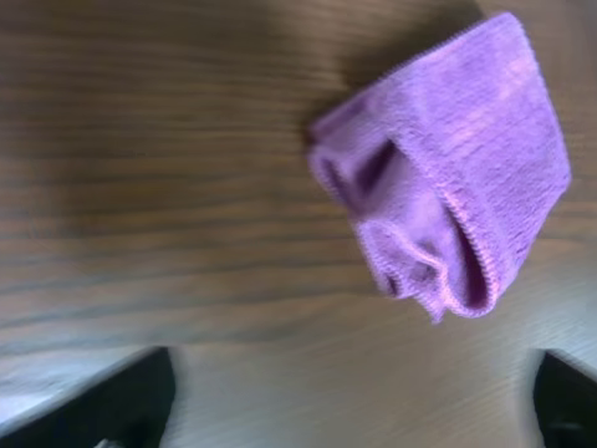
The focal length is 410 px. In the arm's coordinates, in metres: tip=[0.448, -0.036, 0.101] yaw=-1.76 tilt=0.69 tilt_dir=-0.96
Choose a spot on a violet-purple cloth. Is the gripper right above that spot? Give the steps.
Violet-purple cloth: pixel (439, 157)
Where the gripper would land: (233, 298)
Offset right in the picture ≈ 0.078 m
Offset up in the picture ≈ 0.067 m
Picture right, in the arm's axes = (cos(yaw), sin(yaw)) = (cos(-1.76), sin(-1.76)) = (-0.188, -0.982)
Picture up, in the arm's axes = (-sin(yaw), cos(yaw)) = (0.982, -0.188)
Move = offset right × picture right + offset up × picture up = 0.078 × (-0.188, -0.982) + 0.067 × (0.982, -0.188) = (0.051, -0.089) m
Target = tip + move = (0.448, -0.036) + (0.051, -0.089) = (0.499, -0.125) m
Length of the move = √(0.051² + (-0.089)²) = 0.103 m
Lined up (within 0.02 m)? 0.103 ≥ 0.02, so no
